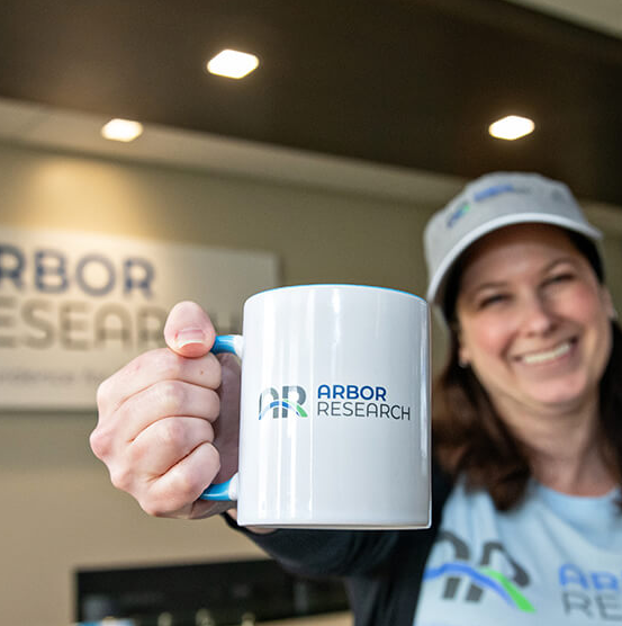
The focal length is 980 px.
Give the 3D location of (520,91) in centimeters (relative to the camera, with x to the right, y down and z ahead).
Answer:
(67, -71, 313)

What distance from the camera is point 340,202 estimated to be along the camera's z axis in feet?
17.1

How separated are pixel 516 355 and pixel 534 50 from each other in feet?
6.03

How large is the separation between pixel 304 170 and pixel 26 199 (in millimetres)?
1303

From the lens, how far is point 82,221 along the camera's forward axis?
4.44 m

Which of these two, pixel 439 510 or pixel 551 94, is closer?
pixel 439 510

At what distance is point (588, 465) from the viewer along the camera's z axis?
1.39 meters

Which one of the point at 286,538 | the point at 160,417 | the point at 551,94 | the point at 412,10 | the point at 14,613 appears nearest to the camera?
the point at 160,417

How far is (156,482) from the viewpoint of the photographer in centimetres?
63

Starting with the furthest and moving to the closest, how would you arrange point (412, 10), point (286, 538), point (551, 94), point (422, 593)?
point (551, 94) → point (412, 10) → point (422, 593) → point (286, 538)

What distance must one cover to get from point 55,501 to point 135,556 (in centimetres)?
43

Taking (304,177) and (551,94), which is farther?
(304,177)

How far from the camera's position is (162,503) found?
63cm

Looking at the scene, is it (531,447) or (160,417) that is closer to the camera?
(160,417)

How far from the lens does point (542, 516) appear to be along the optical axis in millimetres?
1290

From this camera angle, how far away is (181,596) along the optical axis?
4202 mm

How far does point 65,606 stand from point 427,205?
2784mm

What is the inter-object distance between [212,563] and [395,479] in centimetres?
396

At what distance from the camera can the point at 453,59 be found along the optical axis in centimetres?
285

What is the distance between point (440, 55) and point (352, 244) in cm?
238

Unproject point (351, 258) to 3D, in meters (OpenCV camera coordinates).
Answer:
(0.21, -0.29, 5.17)

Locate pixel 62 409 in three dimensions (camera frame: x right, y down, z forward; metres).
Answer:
(-1.07, 0.42, 4.31)

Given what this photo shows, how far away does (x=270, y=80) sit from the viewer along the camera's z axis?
2954mm
